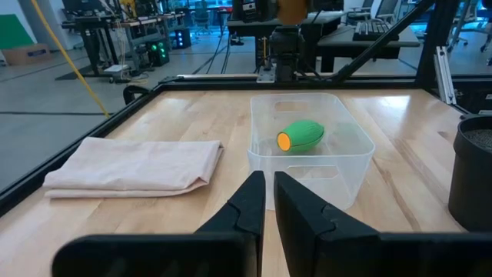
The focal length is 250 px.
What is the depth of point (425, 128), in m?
0.454
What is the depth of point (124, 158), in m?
0.385
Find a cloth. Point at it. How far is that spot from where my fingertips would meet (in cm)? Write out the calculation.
Where the fingertips would meet: pixel (271, 184), depth ≈ 11.0 cm
Cloth: pixel (113, 168), depth ≈ 36.1 cm
Ahead = object depth − fingertip depth = 36.1 − 11.0 = 25.1 cm
Right of the fingertips ≈ -20.6 cm
Down from the fingertips ≈ 2.2 cm
Total distance = √(ahead² + right² + down²) = √(25.1² + (-20.6)² + 2.2²) = 32.5 cm
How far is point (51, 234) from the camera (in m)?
0.280
